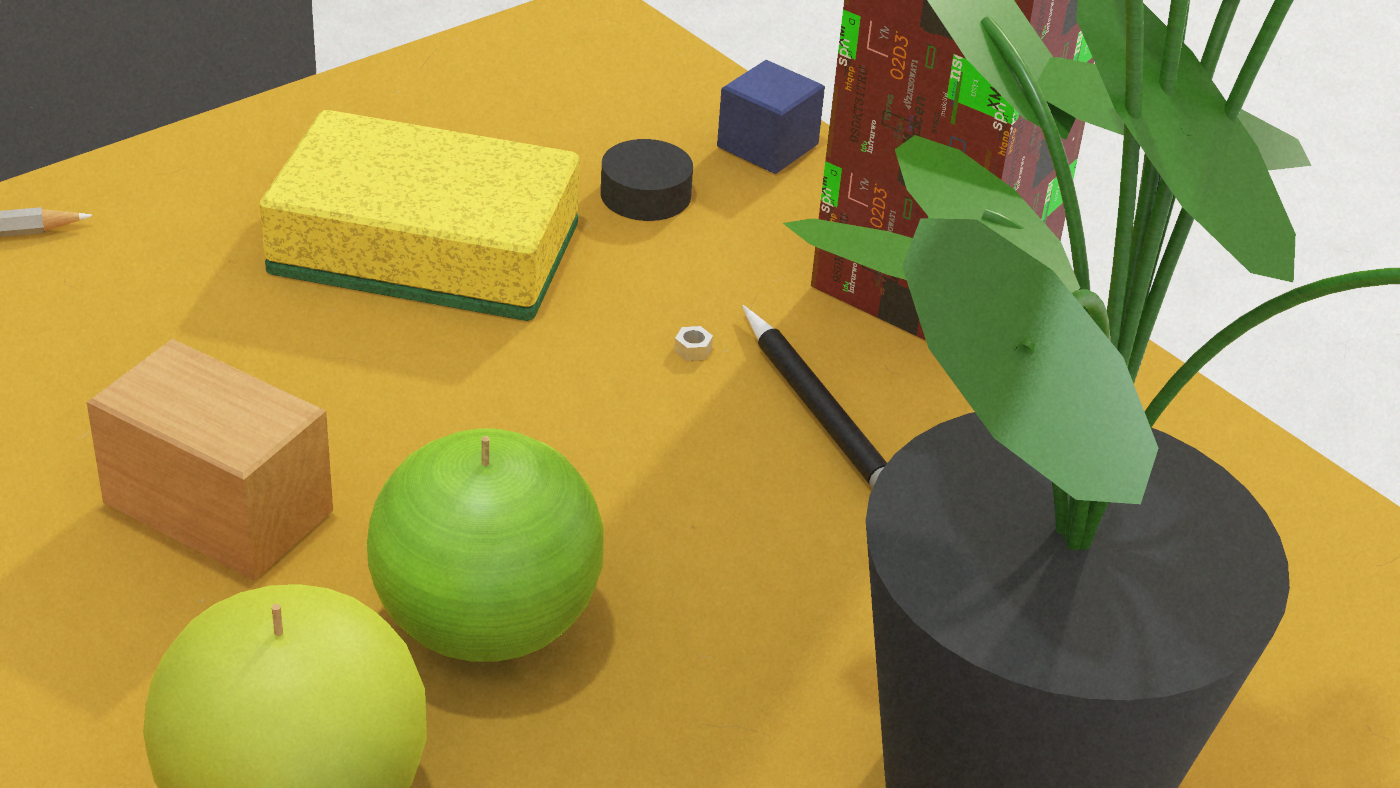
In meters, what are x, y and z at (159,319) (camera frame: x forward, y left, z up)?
(0.812, 0.208, 0.029)

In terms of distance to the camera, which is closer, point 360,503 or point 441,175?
point 360,503

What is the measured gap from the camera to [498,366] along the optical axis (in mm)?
802

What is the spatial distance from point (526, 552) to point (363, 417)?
0.154 m

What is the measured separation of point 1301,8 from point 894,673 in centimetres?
203.2

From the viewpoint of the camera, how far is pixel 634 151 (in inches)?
35.14

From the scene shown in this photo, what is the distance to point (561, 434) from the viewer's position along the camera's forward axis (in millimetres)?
774

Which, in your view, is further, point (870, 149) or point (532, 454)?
point (870, 149)

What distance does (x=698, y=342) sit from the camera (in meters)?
0.819

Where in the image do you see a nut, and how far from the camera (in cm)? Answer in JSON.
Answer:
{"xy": [693, 343], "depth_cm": 82.0}

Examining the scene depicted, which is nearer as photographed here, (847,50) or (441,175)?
(847,50)

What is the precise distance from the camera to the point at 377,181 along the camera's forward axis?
0.830 meters

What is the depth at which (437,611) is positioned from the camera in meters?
0.646

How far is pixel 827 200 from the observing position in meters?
0.823

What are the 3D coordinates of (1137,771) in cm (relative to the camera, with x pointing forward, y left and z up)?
(57.7, -12.0, -10.3)

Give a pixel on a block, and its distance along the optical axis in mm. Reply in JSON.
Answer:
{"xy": [212, 457], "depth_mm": 682}

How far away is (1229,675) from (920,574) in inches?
3.37

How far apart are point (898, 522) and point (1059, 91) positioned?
0.416 feet

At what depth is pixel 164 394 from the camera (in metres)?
0.704
